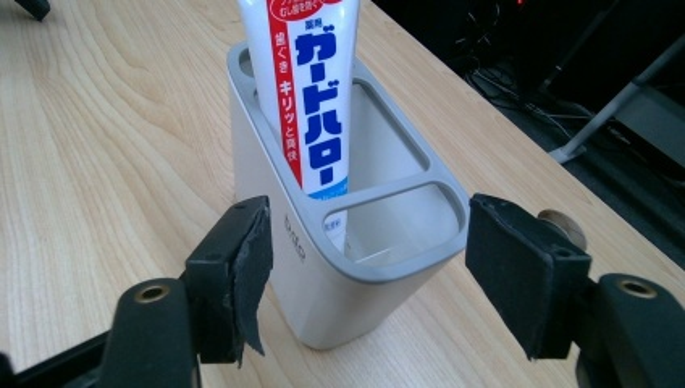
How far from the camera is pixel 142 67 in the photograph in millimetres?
328

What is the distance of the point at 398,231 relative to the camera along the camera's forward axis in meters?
0.20

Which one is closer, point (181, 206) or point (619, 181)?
point (181, 206)

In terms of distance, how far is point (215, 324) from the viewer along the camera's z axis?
67 millimetres

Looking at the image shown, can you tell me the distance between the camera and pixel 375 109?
196 millimetres

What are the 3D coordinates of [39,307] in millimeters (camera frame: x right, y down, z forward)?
(-166, 63, 192)

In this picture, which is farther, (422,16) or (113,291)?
(422,16)

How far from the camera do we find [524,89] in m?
1.77

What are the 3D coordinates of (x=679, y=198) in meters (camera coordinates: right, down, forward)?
(1.606, 0.021, 1.662)

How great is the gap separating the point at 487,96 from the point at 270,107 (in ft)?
5.97

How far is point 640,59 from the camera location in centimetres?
158.2

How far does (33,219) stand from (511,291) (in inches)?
10.73

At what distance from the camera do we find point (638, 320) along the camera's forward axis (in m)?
0.05

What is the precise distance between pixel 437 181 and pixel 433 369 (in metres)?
0.13

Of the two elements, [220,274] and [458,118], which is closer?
[220,274]

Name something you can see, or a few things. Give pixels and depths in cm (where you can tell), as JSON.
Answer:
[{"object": "white toothpaste tube", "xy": [312, 97], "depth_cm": 15.1}, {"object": "small round dark grommet", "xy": [561, 225]}, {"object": "grey two-compartment holder", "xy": [323, 283], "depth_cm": 14.0}]

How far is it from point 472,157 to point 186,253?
28.2 centimetres

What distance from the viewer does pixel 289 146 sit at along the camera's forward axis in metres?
0.16
